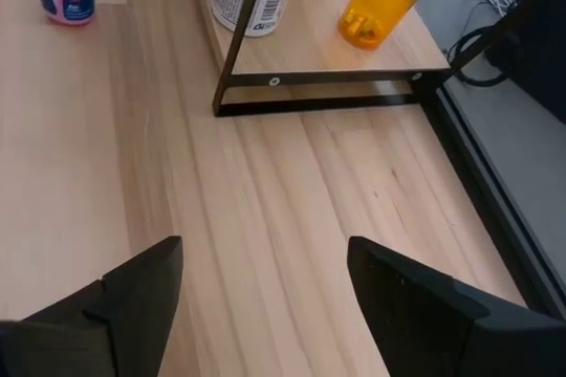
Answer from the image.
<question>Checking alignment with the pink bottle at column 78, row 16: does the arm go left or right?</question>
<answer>left</answer>
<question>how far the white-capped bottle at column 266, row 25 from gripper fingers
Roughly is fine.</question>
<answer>about 186 mm</answer>
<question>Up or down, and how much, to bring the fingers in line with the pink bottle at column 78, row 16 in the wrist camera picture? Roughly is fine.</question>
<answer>91 mm up</answer>
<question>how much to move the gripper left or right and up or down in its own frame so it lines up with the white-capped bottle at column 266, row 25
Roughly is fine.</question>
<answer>9 mm right, then 81 mm up</answer>
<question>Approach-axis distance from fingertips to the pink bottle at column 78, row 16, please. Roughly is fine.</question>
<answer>about 195 mm</answer>
